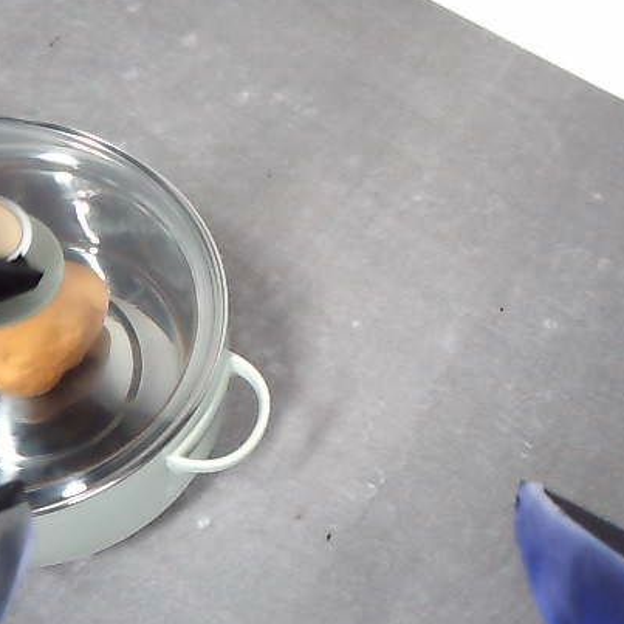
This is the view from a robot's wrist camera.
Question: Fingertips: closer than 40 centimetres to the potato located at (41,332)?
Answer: yes

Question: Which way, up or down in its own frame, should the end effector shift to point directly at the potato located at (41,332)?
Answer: down

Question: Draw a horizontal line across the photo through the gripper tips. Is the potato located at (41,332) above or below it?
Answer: above

